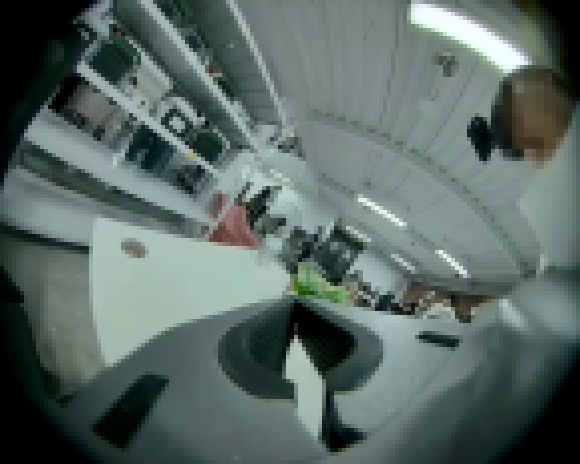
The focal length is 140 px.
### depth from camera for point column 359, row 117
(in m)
approx. 1.53 m

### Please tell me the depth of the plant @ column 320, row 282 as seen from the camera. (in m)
approx. 0.34 m

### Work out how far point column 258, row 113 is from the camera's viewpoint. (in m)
approx. 1.25 m

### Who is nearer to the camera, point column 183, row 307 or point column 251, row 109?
point column 183, row 307

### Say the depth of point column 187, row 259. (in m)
approx. 0.30 m

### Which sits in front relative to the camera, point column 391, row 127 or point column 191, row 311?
point column 191, row 311

